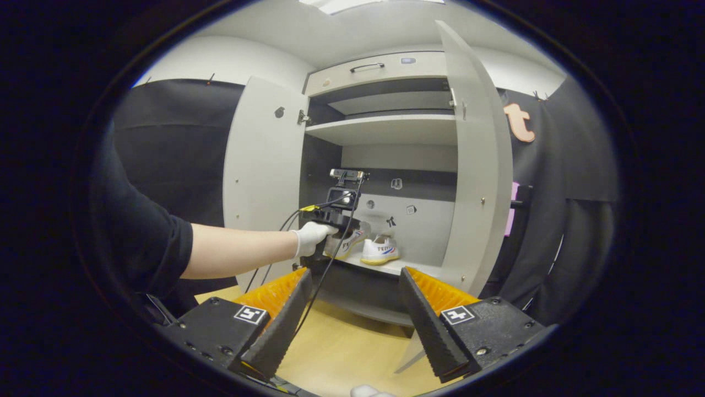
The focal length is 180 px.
Estimate depth: the surface at [334, 217].
Estimated at 35.9 cm.
Need the farther of the surface at [332, 313] and the surface at [384, 264] from the camera.
My answer is the surface at [332, 313].
What's the z-distance of the surface at [357, 77] from the camera?
It's about 41.6 cm away.
Depth reading at the surface at [433, 97]?
45.4 cm from the camera.
what depth is the surface at [287, 196] at
About 52.7 cm.
Any idea how far the surface at [334, 217] is from the surface at [357, 77]?
About 47.7 cm apart.
